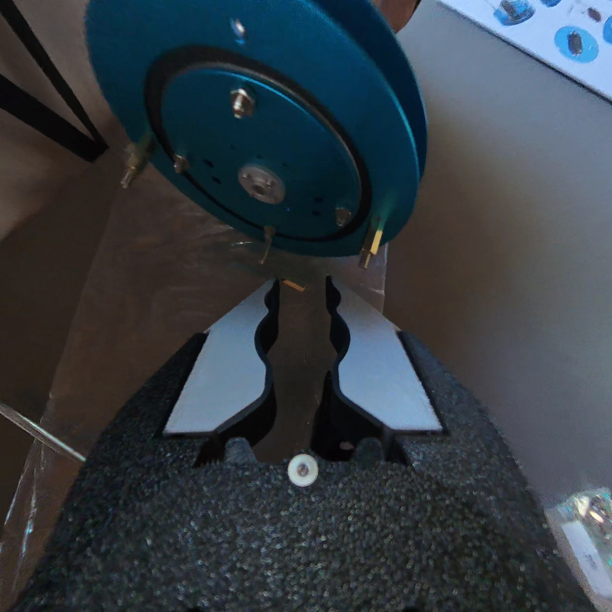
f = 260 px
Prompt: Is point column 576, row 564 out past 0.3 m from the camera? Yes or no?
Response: No.

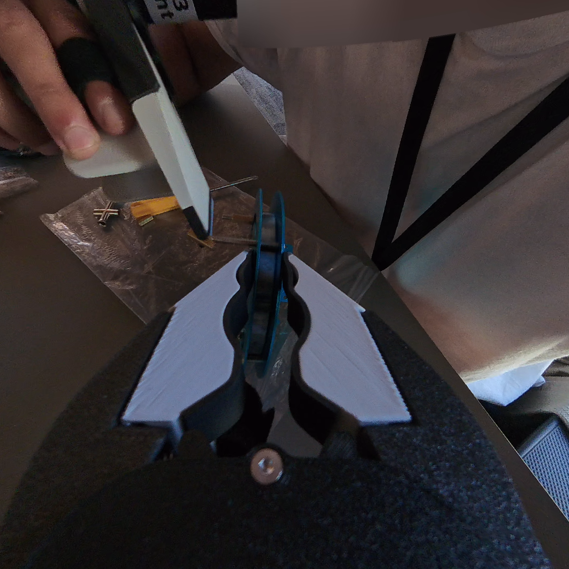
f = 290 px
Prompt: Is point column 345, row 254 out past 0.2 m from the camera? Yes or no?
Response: Yes.

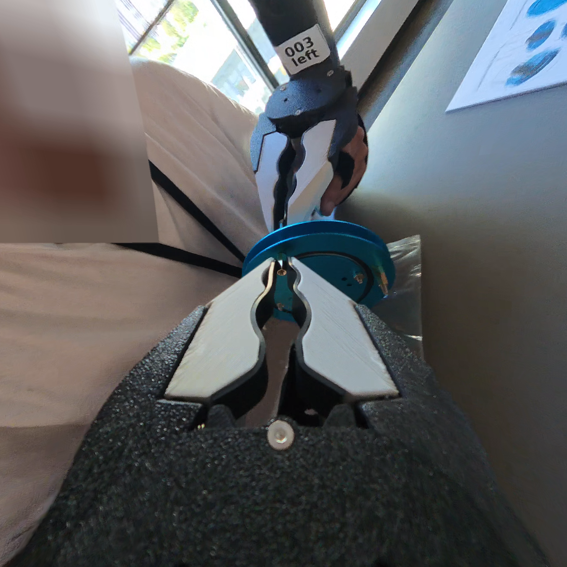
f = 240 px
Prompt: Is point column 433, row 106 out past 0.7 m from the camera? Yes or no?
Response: No.

